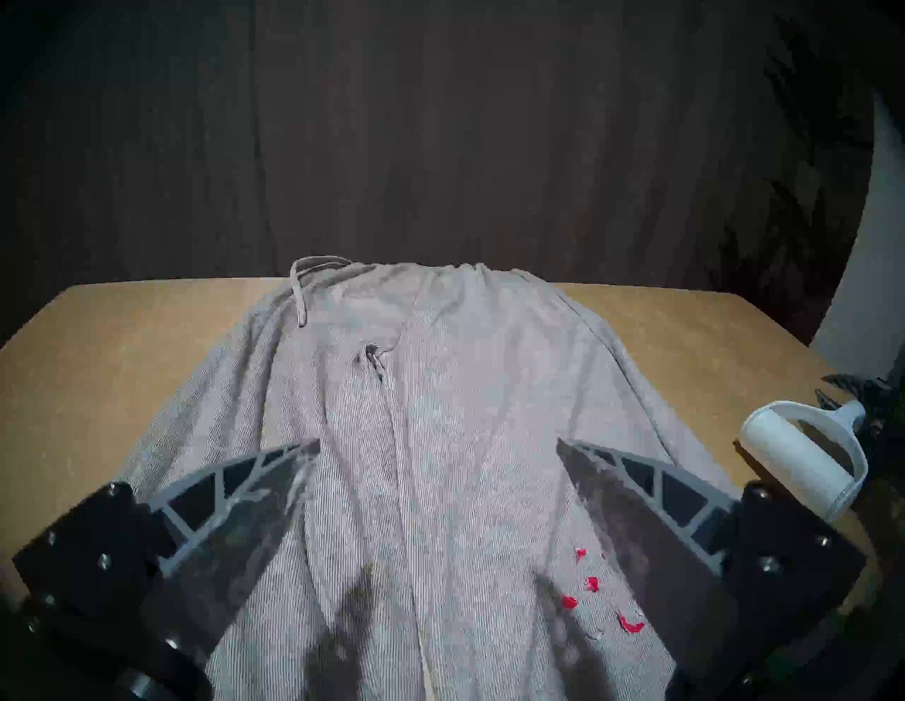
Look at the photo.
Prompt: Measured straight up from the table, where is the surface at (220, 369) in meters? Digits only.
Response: 0.015

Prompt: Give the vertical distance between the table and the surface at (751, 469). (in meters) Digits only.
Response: 0.000

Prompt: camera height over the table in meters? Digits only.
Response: 0.214

